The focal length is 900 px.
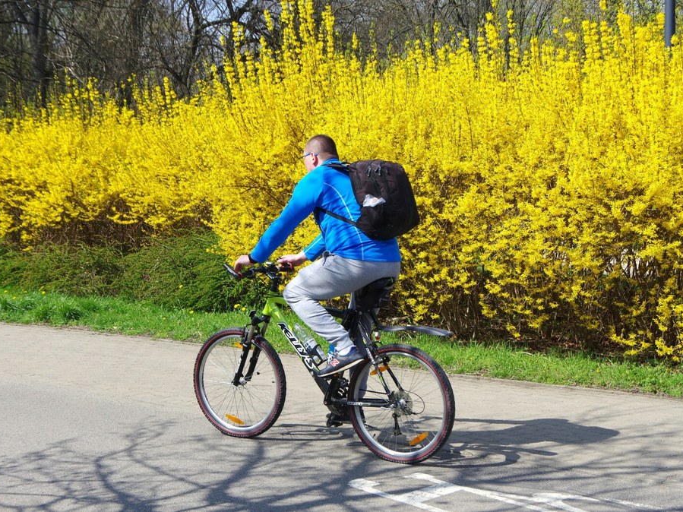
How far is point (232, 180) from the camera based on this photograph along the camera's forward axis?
10527mm

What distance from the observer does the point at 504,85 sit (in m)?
8.60

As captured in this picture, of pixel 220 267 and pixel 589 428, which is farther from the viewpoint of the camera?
pixel 220 267

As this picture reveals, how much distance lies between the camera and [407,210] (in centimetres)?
491

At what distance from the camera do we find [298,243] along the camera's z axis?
30.3 feet

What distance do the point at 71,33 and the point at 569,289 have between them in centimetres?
1790

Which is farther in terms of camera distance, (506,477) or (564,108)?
(564,108)

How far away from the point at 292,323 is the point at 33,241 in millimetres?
10222

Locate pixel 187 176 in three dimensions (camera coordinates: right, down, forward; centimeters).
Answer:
(-213, -110, 1237)

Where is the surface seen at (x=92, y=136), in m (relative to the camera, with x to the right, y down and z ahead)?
(-4.02, -1.93, 14.48)

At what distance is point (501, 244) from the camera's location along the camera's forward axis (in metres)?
7.64

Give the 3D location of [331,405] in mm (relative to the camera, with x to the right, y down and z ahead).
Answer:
(-58, 878, 5270)

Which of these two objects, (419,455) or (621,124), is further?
(621,124)

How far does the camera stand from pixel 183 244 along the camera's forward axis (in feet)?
39.5

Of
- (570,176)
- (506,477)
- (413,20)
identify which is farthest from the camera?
(413,20)

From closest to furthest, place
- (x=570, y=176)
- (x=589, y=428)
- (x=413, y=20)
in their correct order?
(x=589, y=428) → (x=570, y=176) → (x=413, y=20)

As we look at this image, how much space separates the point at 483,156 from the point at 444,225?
76 centimetres

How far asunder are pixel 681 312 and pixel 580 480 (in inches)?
121

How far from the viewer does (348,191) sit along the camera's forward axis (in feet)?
16.5

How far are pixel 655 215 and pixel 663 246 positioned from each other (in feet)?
1.15

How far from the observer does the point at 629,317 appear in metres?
7.69

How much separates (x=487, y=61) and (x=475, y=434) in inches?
178

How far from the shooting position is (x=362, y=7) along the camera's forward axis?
70.3 ft
